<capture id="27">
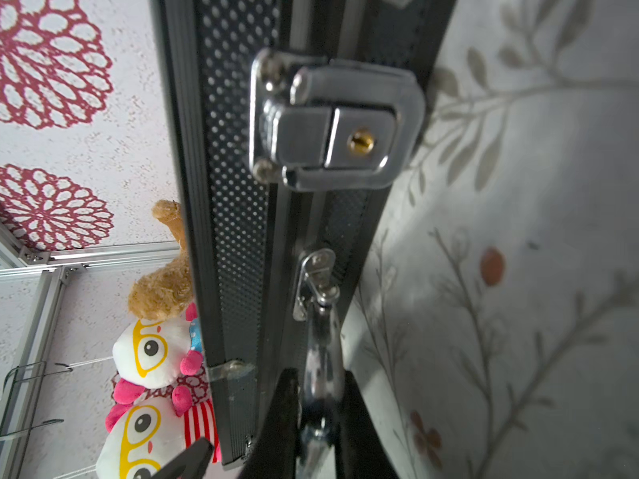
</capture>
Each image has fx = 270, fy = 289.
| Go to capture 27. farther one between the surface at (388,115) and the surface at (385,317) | the surface at (385,317) |
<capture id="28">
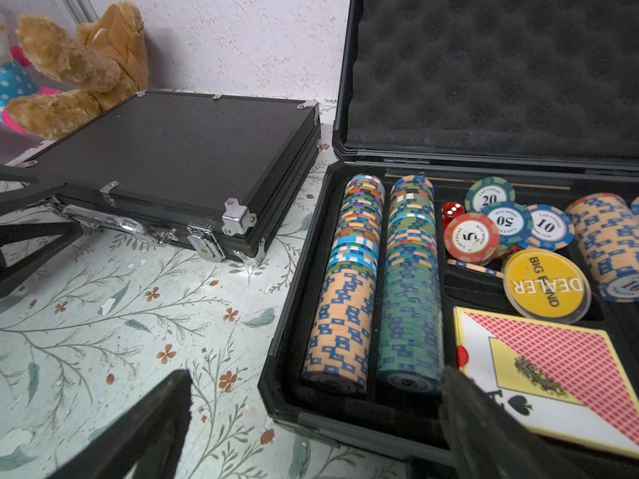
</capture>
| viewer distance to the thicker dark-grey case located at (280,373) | 6 inches |
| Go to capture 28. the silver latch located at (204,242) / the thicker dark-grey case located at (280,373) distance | 5 inches |
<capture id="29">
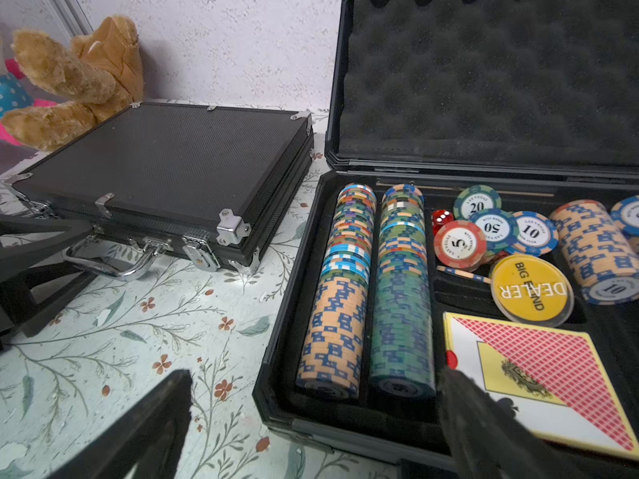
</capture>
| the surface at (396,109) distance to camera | 11 inches |
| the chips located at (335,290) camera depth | 8 inches |
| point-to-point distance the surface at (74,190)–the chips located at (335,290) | 11 inches |
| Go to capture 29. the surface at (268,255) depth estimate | 11 inches |
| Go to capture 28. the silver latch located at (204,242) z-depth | 10 inches |
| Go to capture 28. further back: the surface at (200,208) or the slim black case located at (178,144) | the slim black case located at (178,144) |
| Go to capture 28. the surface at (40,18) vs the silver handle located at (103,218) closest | the silver handle located at (103,218) |
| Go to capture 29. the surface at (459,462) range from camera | 3 inches |
